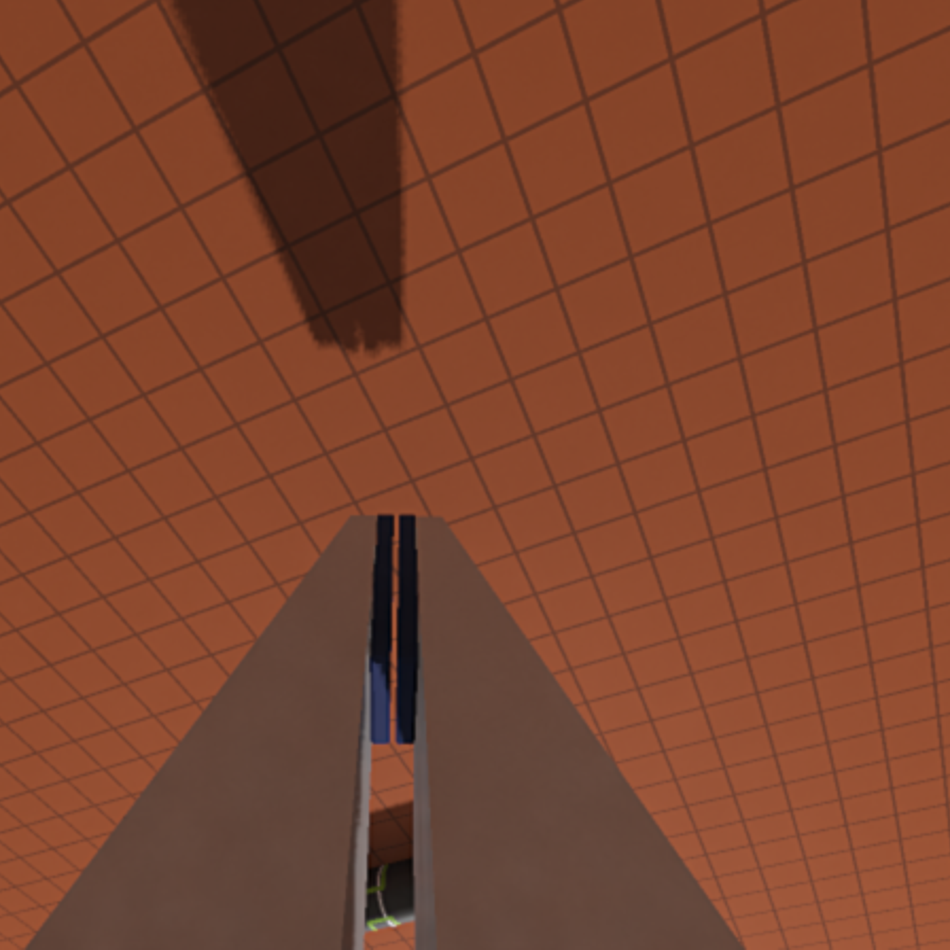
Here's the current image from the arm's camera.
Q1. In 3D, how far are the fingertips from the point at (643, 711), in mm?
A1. 81

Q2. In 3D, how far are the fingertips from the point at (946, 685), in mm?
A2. 125

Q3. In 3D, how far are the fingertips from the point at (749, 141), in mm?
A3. 76

